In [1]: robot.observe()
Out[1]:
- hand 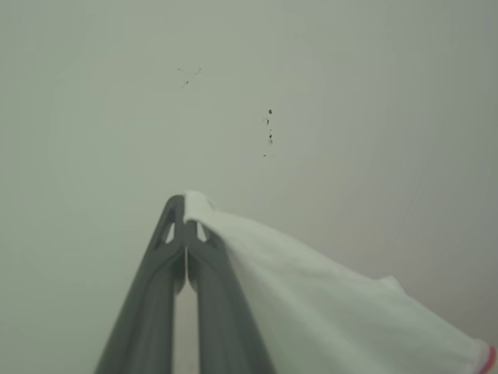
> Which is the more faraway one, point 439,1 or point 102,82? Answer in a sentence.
The farther one is point 439,1.
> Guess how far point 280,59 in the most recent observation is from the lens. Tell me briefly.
Somewhere near 17.1 inches.
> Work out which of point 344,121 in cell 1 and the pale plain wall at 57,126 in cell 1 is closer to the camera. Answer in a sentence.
The closer one is the pale plain wall at 57,126 in cell 1.
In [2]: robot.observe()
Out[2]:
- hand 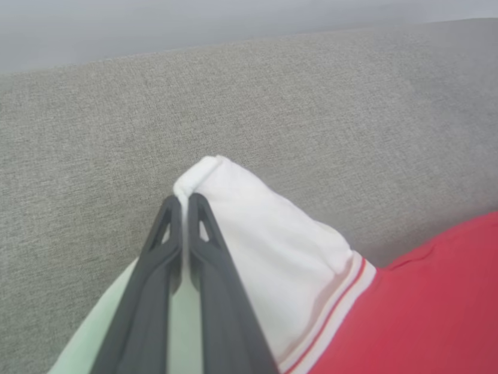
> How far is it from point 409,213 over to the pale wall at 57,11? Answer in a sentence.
They're about 16.2 inches apart.
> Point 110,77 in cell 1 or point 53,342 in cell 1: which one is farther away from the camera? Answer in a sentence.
Point 110,77 in cell 1 is farther.
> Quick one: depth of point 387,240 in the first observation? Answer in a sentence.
It's about 14.5 inches away.
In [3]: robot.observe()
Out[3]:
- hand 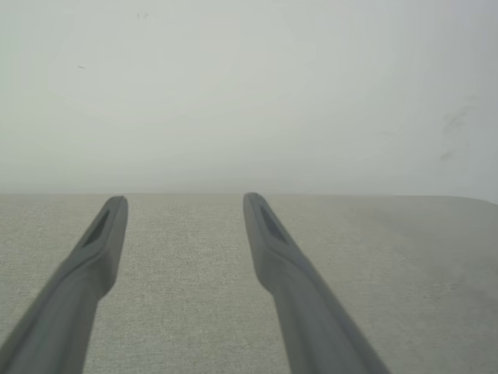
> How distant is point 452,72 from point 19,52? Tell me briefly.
Estimated: 34.4 inches.
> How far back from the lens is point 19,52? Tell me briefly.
Roughly 17.3 inches from the viewpoint.
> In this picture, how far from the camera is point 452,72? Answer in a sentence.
I'd say 27.6 inches.
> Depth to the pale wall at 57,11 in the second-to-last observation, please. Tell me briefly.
Around 11.9 inches.
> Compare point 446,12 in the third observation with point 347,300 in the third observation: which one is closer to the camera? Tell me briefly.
Point 347,300 in the third observation, it seems.
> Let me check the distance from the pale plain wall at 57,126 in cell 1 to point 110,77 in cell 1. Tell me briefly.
About 4.0 inches, straight-line.
